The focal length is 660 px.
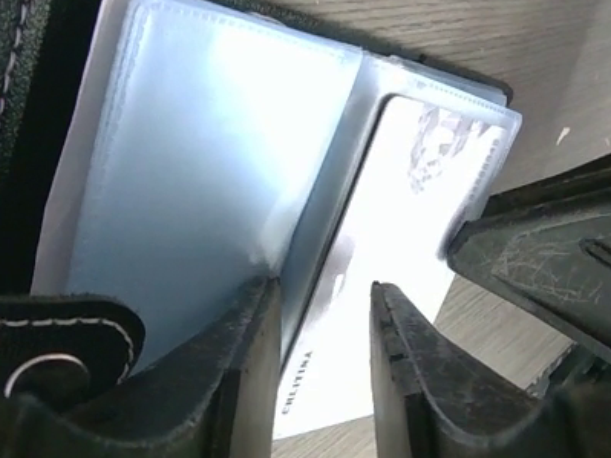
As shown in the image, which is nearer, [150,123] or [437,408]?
[437,408]

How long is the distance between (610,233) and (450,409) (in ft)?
0.384

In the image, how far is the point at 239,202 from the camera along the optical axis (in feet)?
0.405

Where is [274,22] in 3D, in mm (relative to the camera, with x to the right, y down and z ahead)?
(-5, -36, 116)

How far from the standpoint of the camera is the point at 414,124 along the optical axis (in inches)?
5.73

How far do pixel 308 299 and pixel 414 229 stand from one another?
0.113 ft

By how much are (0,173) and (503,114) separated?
0.405 feet

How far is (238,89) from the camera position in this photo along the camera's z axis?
0.110m

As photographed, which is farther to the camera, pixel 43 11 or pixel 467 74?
pixel 467 74

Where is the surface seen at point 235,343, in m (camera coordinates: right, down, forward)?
(-0.011, 0.018, 0.104)

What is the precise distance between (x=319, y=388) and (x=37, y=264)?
89mm

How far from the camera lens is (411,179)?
15.4cm

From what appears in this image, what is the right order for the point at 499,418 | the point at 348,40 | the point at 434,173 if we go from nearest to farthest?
the point at 499,418 → the point at 348,40 → the point at 434,173

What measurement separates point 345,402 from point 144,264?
0.289 ft

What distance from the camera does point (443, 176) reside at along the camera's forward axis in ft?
0.537

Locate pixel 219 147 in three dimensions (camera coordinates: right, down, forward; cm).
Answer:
(-1.4, -1.4, 11.3)

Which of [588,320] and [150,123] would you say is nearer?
[150,123]

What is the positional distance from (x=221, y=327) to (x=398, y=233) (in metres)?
0.064

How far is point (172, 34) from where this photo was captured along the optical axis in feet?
0.315

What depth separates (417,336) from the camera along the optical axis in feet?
0.344

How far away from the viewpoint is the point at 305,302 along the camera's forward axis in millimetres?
149

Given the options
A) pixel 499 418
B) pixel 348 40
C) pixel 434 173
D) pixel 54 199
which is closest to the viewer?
pixel 499 418

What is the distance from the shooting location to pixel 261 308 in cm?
12.4
